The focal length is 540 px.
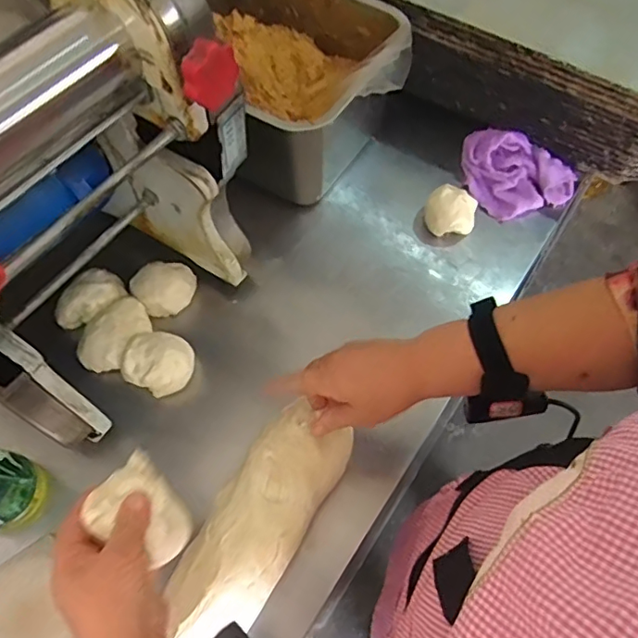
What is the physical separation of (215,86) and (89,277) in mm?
324

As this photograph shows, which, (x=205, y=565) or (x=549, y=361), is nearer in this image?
(x=549, y=361)

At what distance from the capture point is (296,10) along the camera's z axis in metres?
0.775

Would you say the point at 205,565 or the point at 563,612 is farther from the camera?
the point at 205,565

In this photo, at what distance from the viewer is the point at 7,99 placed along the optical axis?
400 mm

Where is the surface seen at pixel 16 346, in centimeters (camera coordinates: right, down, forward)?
(-22.6, 2.2, 42.9)

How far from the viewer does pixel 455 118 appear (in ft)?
2.648

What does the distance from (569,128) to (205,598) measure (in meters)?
0.713

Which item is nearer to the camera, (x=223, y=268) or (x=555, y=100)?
(x=223, y=268)

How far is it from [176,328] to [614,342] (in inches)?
19.45

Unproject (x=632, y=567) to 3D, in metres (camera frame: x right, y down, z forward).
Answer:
(0.137, 0.109, 0.219)

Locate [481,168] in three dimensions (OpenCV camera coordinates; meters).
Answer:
(0.225, -0.206, 0.732)

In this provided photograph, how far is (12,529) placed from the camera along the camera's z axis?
1.760 feet

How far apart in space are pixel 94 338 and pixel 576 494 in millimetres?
500

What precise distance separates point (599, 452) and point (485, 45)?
600mm

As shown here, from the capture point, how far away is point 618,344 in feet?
1.164

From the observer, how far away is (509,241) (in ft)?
2.330

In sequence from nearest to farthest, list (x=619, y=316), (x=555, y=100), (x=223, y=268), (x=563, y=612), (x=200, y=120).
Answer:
1. (x=563, y=612)
2. (x=619, y=316)
3. (x=200, y=120)
4. (x=223, y=268)
5. (x=555, y=100)

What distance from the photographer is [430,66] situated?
0.766m

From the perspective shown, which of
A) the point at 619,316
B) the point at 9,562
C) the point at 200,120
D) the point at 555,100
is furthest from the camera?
the point at 555,100

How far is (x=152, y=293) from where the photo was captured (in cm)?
62.6

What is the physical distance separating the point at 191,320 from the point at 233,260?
0.109 m

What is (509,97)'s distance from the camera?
0.736m
